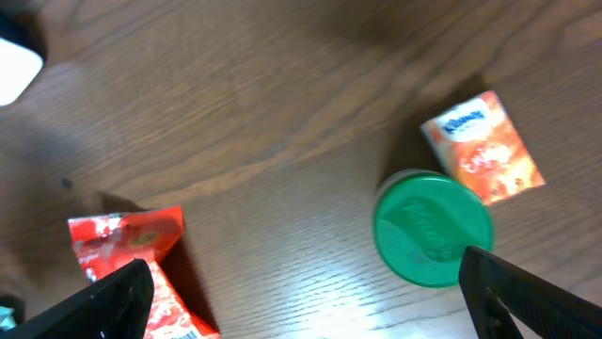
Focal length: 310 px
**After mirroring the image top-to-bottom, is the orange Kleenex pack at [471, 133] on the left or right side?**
right

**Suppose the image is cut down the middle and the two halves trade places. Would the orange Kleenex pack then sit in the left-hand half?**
yes

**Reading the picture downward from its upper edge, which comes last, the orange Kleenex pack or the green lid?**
the green lid

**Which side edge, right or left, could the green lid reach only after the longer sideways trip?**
left

